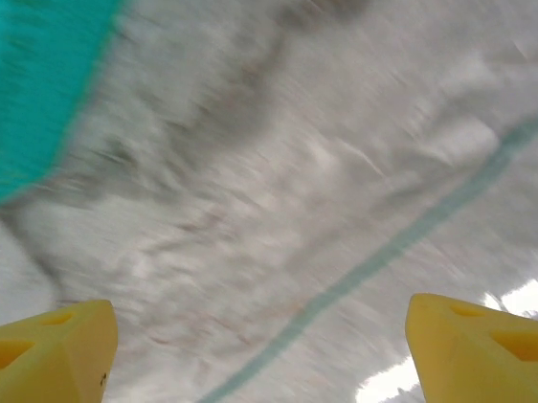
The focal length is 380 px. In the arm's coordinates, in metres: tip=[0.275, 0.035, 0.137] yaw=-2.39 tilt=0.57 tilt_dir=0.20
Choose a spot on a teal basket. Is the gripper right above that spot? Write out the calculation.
Teal basket: pixel (33, 6)
Spot straight below the gripper: (370, 206)
Error right in the image ≈ -0.145 m
Error up in the image ≈ 0.104 m
Image right, in the arm's axes = (cos(yaw), sin(yaw)) = (cos(-2.39), sin(-2.39)) = (-0.731, -0.683)
Image up, in the arm's axes = (-sin(yaw), cos(yaw)) = (0.683, -0.731)
Move = error right × image right + error up × image up = -0.145 × (-0.731, -0.683) + 0.104 × (0.683, -0.731) = (0.177, 0.023) m
Goal = tip + move = (0.275, 0.035) + (0.177, 0.023) = (0.452, 0.058) m
Distance to move = √(0.177² + 0.023²) = 0.178 m
Lined up (within 0.02 m)? 0.178 ≥ 0.02, so no
